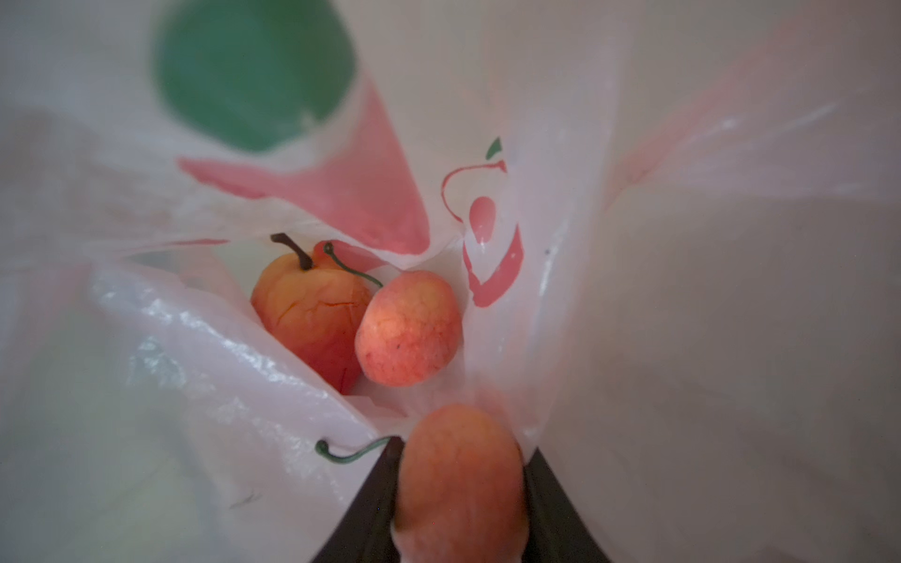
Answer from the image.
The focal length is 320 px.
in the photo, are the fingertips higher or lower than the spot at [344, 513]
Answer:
higher
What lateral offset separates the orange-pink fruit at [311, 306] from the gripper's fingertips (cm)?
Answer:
7.8 cm to the left
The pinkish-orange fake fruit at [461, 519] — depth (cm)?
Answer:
7.3 cm
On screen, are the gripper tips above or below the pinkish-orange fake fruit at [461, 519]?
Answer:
above
